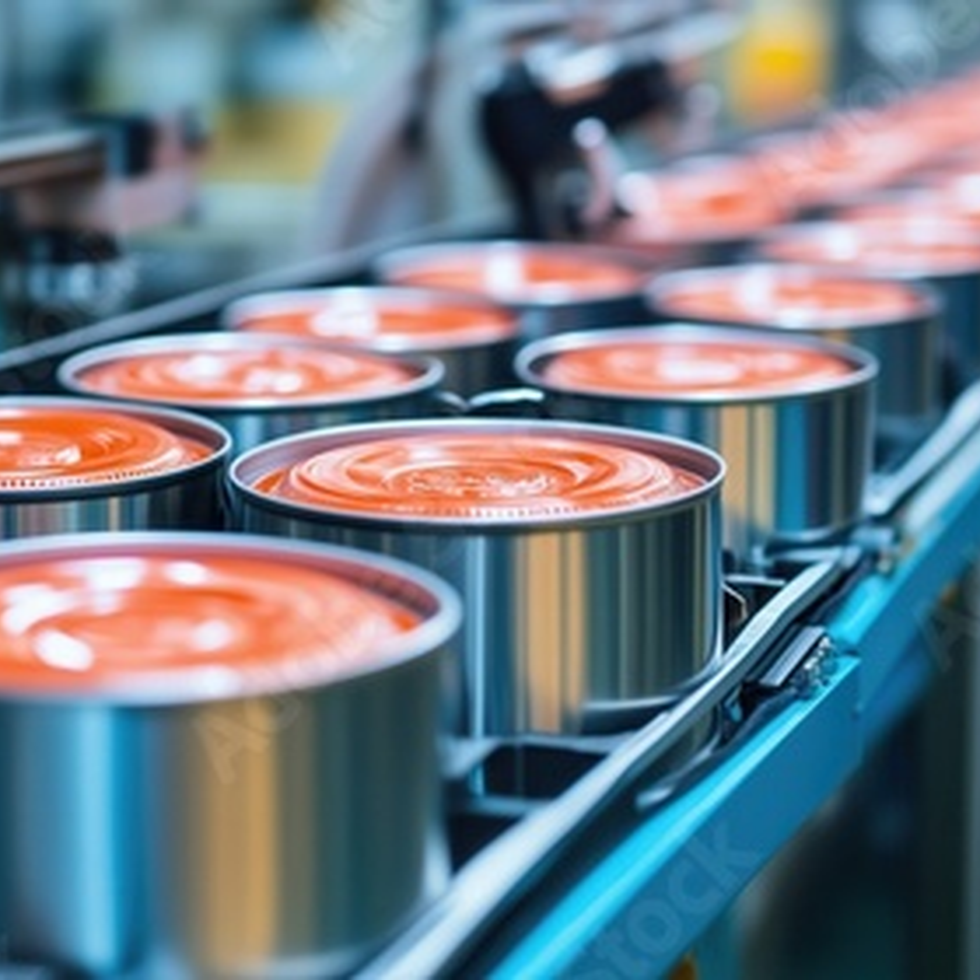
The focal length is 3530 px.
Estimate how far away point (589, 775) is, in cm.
54.9
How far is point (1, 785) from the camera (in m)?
0.471
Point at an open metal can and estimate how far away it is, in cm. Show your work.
Location: (523, 551)
Edge pixels: (250, 453), (719, 624)
Apparent span = √((719 - 250)² + (624 - 453)²) = 499 px
Real span ≈ 8.0 cm
Depth = focal length × real span / apparent span = 3530 × 8.0 / 499 = 56.6 cm
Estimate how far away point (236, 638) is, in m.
0.515
